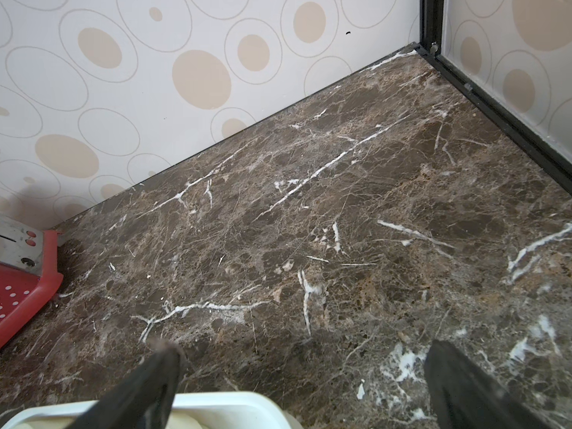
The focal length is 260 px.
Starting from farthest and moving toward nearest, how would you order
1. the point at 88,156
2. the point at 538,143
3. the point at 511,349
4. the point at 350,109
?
1. the point at 88,156
2. the point at 350,109
3. the point at 538,143
4. the point at 511,349

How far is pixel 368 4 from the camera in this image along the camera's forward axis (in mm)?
433

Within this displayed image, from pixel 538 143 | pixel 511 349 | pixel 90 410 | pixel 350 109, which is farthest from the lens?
pixel 350 109

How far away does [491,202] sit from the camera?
0.846 feet

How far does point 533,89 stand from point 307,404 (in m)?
0.446

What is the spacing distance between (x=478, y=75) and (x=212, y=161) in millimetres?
497

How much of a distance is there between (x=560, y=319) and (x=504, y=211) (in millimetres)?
100

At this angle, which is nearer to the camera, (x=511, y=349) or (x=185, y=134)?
(x=511, y=349)

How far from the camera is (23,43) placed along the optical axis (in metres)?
0.431

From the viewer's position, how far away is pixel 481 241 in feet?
0.802

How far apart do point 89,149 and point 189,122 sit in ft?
0.720

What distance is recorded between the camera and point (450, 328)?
8.78 inches

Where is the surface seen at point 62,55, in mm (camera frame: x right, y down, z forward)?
(-367, -246, 448)

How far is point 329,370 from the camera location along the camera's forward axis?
25.0 cm

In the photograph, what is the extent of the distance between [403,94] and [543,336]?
1.108 ft

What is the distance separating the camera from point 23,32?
0.421 m

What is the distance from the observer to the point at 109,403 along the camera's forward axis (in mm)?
70

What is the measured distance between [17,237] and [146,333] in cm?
33.9

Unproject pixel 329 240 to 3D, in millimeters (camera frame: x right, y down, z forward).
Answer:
(56, 30, 321)

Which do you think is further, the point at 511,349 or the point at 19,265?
the point at 19,265

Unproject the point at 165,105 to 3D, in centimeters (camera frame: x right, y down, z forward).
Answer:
(-23.7, -20.3, 52.5)

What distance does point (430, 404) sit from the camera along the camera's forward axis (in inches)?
8.06
